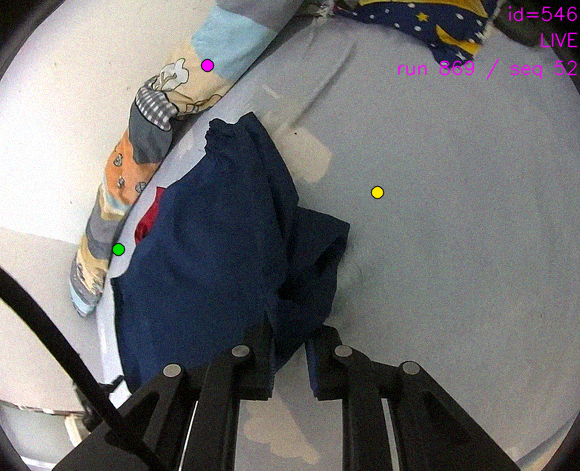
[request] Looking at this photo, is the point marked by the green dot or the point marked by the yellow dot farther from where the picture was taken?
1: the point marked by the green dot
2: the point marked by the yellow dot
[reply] 1
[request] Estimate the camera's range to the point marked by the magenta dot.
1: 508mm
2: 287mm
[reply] 2
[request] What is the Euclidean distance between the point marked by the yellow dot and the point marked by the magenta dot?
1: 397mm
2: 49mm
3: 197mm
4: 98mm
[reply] 1
